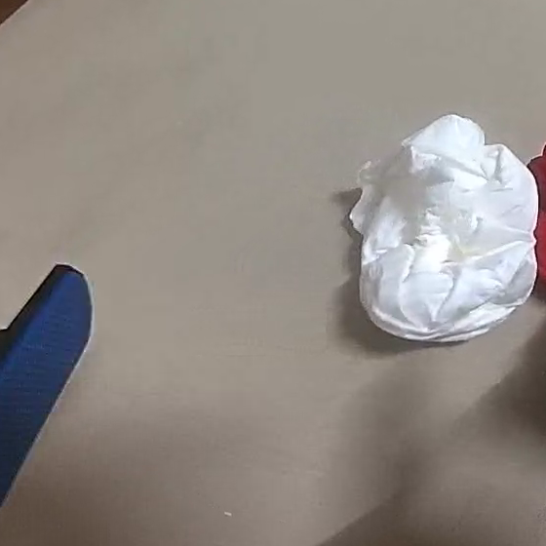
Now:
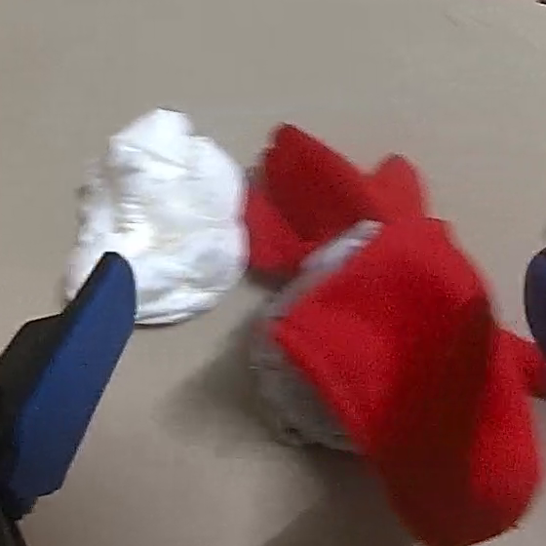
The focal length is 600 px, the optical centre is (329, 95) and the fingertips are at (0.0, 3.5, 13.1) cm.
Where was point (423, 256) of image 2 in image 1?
out of view
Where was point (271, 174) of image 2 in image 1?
out of view
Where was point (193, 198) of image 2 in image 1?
[498, 209]
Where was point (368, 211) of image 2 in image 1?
out of view
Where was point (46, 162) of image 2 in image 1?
[274, 166]
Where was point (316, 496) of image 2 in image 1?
out of view
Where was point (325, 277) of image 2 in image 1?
out of view
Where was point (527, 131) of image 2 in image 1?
out of view
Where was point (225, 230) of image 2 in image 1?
[528, 243]
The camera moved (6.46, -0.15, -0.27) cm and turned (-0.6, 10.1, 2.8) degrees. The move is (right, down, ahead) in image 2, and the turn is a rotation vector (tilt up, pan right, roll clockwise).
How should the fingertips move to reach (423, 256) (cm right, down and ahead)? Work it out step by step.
Same point in image 1: out of view, so can't triangulate
Depth by eye ≈ 12.8 cm
Right of the camera ≈ 2.1 cm
Down from the camera ≈ 3.6 cm
Offset = (right, down, depth) - fingertips = (2.1, 3.6, 12.8) - (0.0, 3.5, 13.1) = (2.1, 0.1, -0.3) cm
Is that point where the fingertips would close? maybe
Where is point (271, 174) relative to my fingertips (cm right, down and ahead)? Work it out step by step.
Same point in image 1: out of view, so can't triangulate
Depth by eye ≈ 22.0 cm
Right of the camera = (x - centre x) * depth / focal length = (271 - 329) * 22.0 / 600 = -2.1 cm
Down from the camera = (y - centre y) * depth / focal length = (174 - 95) * 22.0 / 600 = 2.9 cm
Offset = (right, down, depth) - fingertips = (-2.1, 2.9, 22.0) - (0.0, 3.5, 13.1) = (-2.1, -0.6, 8.9) cm
Is that point where the fingertips would close? no
